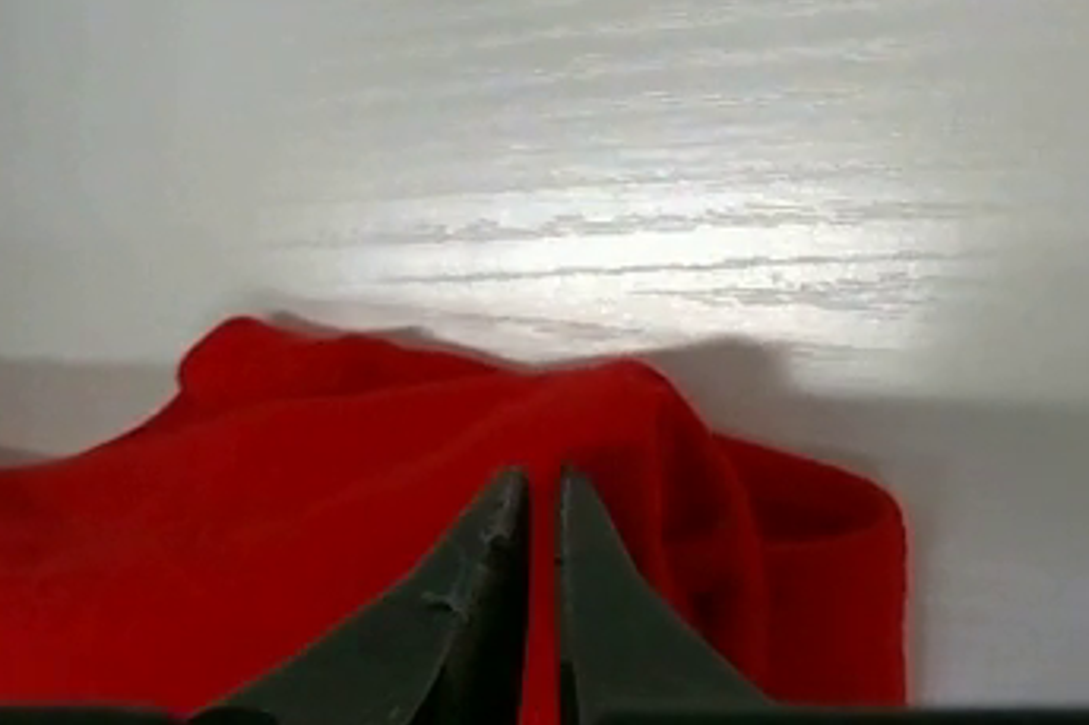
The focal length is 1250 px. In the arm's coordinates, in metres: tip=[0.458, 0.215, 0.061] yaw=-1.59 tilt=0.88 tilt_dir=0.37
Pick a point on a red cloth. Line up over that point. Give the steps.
Red cloth: at (140, 571)
Spot straight below the gripper: (602, 476)
Error right in the picture ≈ -0.082 m
Error up in the picture ≈ -0.022 m
Picture right, in the arm's axes = (cos(yaw), sin(yaw)) = (cos(-1.59), sin(-1.59)) = (-0.019, -1.000)
Picture up, in the arm's axes = (-sin(yaw), cos(yaw)) = (1.000, -0.019)
Move = error right × picture right + error up × picture up = -0.082 × (-0.019, -1.000) + (-0.022) × (1.000, -0.019) = (-0.020, 0.082) m
Target = tip + move = (0.458, 0.215) + (-0.020, 0.082) = (0.438, 0.297) m
Distance to move = √((-0.020)² + 0.082²) = 0.084 m
Lined up before the move (within 0.02 m)? 0.084 ≥ 0.02, so no
